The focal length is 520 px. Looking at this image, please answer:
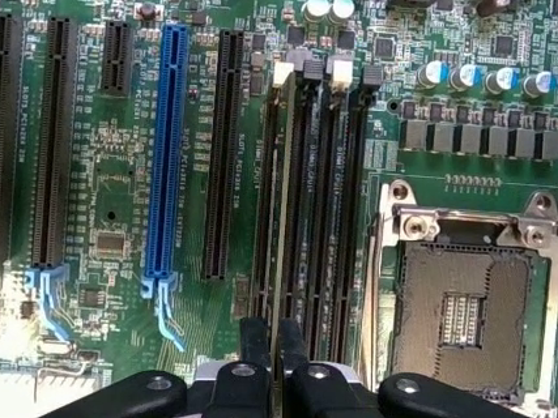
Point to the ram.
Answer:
[284, 197]

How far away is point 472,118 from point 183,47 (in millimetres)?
111

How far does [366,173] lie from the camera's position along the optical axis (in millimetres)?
196

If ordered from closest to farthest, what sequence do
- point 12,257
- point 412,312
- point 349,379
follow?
point 349,379
point 12,257
point 412,312

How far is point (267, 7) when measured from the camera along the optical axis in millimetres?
188

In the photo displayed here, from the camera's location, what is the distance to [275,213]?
7.49 inches

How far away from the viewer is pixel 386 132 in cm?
19.6

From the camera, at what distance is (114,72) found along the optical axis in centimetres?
17.6

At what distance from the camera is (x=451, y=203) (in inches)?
7.92

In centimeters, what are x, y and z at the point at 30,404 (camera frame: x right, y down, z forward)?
(-9.0, 7.1, 18.0)

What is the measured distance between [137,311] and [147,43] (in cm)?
9.9

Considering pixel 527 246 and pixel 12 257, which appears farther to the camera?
pixel 527 246

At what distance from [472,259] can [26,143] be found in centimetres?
17.2

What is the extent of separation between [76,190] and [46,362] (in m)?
0.065

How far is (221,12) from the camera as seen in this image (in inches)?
7.31

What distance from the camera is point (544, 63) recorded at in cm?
20.3

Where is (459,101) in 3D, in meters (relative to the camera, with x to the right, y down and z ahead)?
(0.067, -0.041, 0.199)

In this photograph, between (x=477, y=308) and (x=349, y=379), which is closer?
(x=349, y=379)
